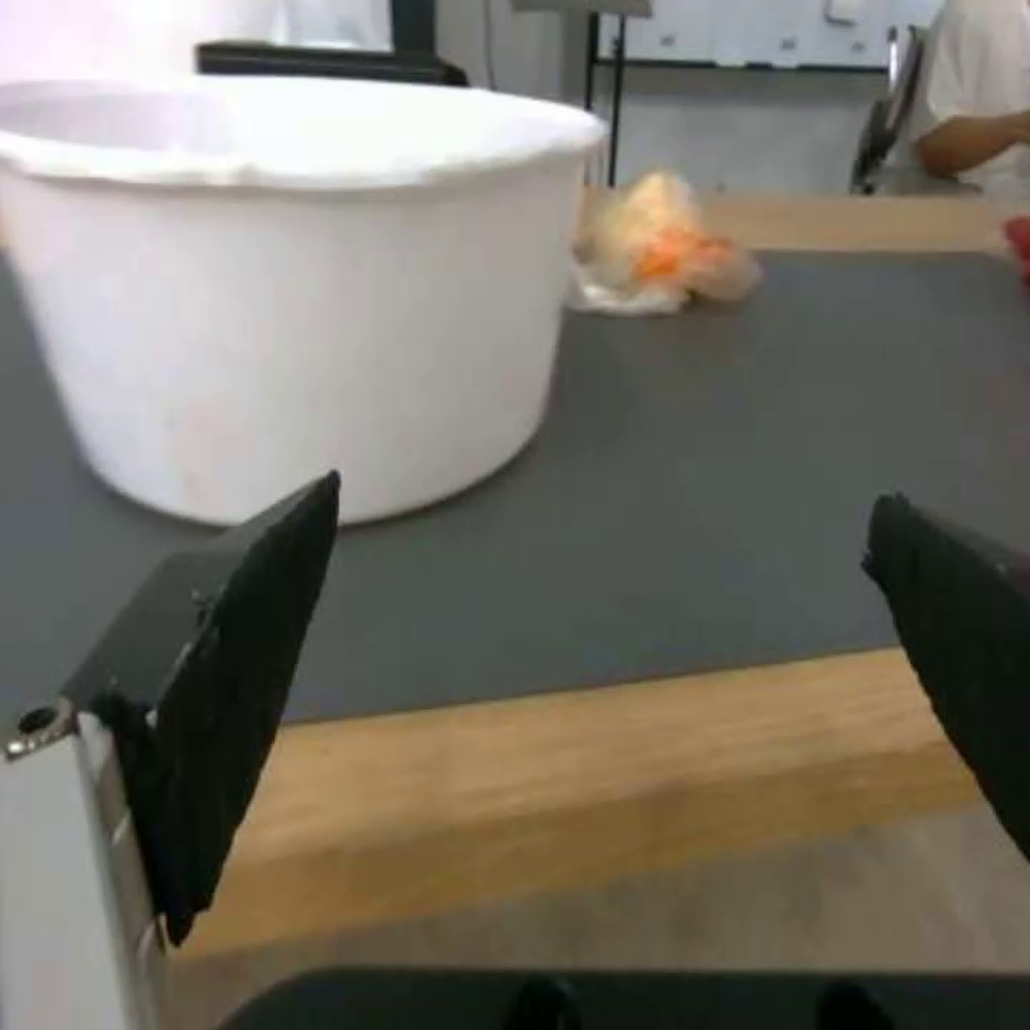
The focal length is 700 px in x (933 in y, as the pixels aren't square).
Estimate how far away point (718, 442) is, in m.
0.311
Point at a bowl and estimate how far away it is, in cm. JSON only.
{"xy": [278, 285], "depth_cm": 20.3}
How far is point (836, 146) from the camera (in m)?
3.050
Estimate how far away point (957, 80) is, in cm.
180.7
